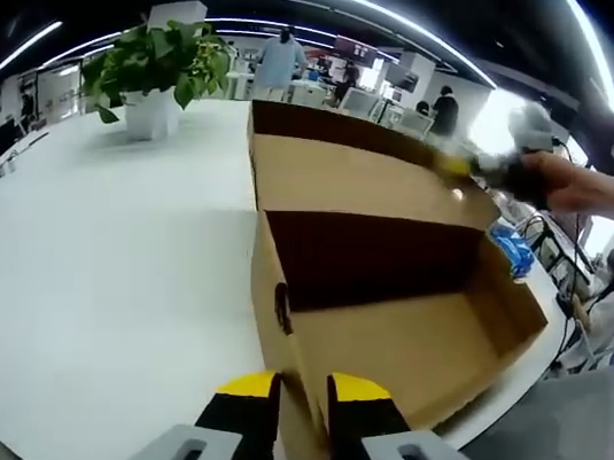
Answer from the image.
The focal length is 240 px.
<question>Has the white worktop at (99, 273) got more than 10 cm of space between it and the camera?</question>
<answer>yep</answer>
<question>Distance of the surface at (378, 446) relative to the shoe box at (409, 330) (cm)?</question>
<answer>approx. 18.4 cm</answer>
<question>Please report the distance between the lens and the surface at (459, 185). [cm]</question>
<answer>approx. 29.9 cm</answer>
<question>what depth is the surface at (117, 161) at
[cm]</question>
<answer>approx. 35.2 cm</answer>
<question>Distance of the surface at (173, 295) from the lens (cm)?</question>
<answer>approx. 18.6 cm</answer>
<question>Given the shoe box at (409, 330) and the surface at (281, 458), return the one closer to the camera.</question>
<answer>the surface at (281, 458)</answer>
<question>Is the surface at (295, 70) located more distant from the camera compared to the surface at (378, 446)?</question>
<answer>yep</answer>
